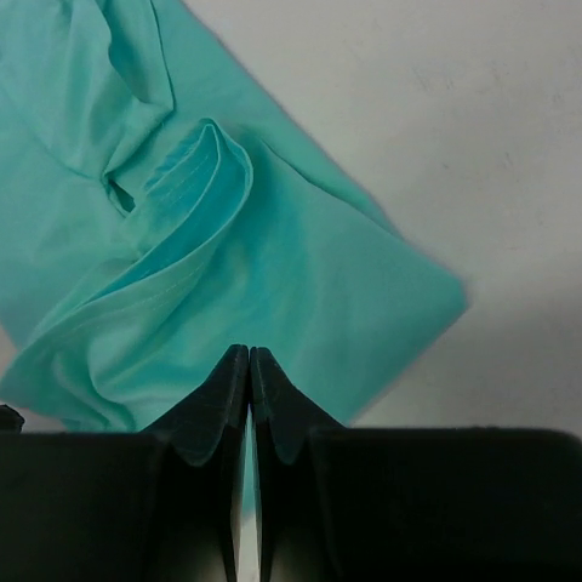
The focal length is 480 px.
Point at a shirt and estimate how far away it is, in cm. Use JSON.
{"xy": [325, 267], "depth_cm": 24.1}
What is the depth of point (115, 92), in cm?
28.3
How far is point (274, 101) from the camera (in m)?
0.267
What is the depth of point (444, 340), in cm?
22.8
